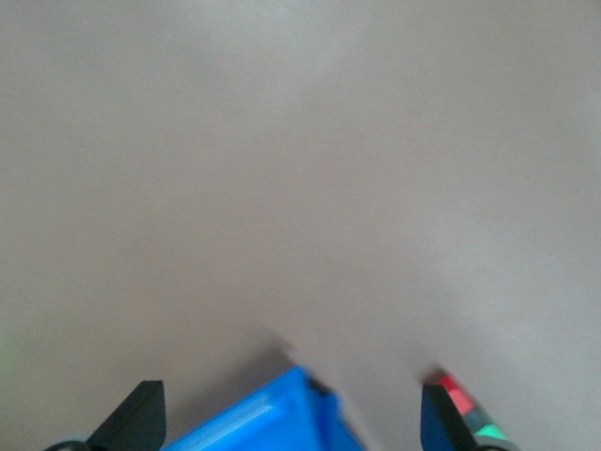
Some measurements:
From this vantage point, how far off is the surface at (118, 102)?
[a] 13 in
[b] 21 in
b

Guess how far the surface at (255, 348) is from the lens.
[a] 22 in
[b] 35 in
a

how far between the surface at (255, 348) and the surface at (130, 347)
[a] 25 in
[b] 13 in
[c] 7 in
c

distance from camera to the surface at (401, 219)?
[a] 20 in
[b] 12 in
a

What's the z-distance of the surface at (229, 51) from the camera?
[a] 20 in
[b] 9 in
a

